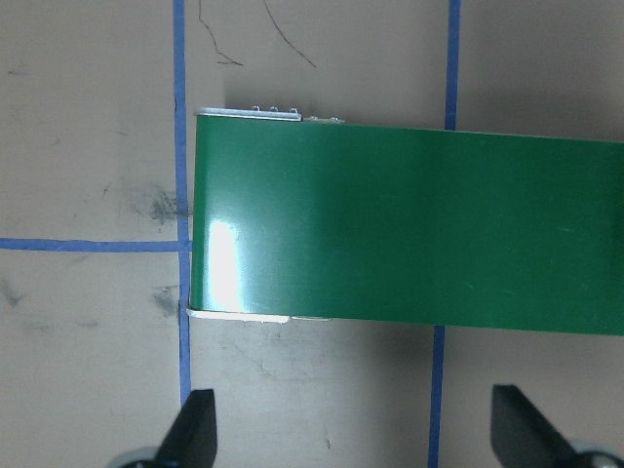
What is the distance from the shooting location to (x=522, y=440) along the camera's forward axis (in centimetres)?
12.3

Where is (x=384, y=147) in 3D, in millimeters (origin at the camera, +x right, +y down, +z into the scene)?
(52, -65, 341)

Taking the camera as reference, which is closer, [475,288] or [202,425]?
[202,425]

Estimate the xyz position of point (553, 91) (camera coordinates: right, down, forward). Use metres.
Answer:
(0.212, -0.127, 0.403)

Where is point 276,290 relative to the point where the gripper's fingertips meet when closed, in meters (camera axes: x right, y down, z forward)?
(-0.043, -0.014, 0.190)

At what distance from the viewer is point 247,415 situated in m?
0.44

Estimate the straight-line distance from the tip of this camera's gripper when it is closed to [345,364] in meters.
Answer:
0.28

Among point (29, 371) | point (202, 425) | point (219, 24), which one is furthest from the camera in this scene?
point (29, 371)

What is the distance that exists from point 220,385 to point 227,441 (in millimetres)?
57

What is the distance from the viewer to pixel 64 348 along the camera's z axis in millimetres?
433

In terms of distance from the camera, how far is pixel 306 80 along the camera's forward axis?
403 millimetres

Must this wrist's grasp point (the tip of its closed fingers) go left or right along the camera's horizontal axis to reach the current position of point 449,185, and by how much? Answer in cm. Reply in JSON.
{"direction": "right", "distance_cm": 9.0}

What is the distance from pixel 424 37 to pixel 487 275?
0.704 feet

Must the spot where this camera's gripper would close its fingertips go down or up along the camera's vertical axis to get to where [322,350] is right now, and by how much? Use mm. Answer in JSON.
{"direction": "down", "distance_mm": 54}

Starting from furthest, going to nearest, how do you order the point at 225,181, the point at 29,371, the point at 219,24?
the point at 29,371 → the point at 219,24 → the point at 225,181

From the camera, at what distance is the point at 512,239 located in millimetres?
348

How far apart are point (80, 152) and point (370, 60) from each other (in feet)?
0.90

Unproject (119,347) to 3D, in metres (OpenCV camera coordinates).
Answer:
(-0.189, 0.110, 0.432)

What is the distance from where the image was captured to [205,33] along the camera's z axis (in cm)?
39.9

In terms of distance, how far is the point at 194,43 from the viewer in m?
0.40

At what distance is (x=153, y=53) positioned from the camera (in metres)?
0.40

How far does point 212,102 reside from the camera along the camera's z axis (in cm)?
40.6

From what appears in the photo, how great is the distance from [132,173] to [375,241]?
0.23 meters

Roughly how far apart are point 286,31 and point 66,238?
277 millimetres

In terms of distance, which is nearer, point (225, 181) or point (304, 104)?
point (225, 181)

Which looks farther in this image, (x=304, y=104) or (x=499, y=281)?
(x=304, y=104)

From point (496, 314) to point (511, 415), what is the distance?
23.6 cm
